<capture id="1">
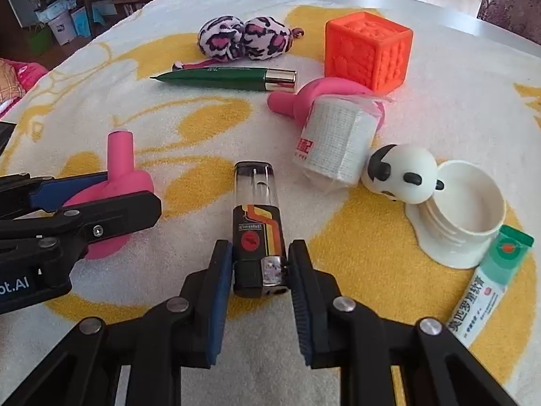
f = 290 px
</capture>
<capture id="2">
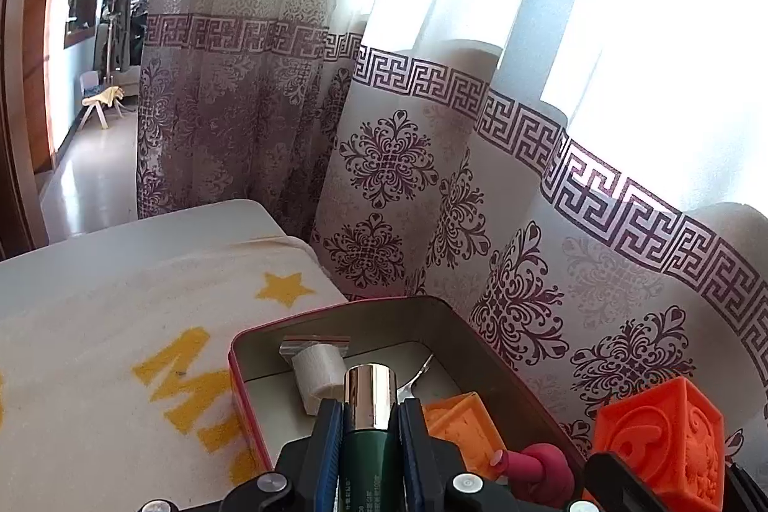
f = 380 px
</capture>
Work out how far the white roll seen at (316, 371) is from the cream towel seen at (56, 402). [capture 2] 0.214 m.
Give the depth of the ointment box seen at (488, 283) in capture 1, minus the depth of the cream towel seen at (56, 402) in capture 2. -0.108 m.
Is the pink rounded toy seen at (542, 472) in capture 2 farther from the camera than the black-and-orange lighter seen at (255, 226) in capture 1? Yes.
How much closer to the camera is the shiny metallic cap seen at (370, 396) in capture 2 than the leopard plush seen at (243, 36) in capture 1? 0.122 m.
